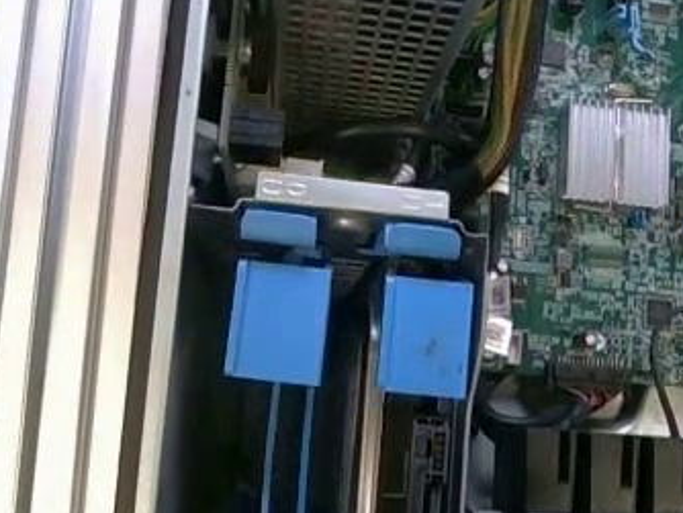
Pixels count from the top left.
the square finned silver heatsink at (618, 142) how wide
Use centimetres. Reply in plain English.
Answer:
Around 4.3 cm across.
